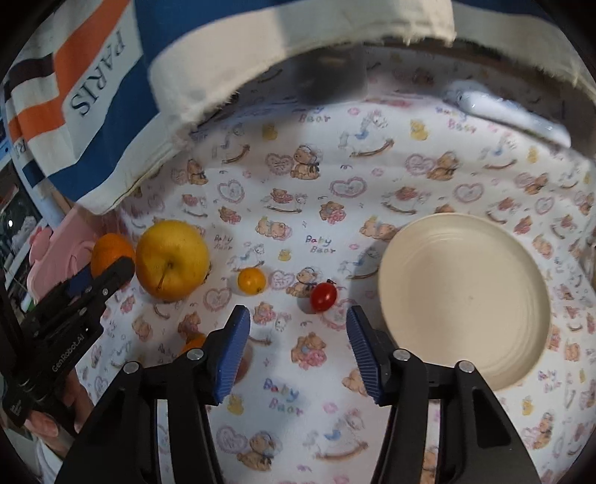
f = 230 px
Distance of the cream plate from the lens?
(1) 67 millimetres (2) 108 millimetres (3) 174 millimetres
(3) 174 millimetres
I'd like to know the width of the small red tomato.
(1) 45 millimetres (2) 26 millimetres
(2) 26 millimetres
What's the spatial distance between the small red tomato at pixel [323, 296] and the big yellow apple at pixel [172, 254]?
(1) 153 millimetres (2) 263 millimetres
(1) 153 millimetres
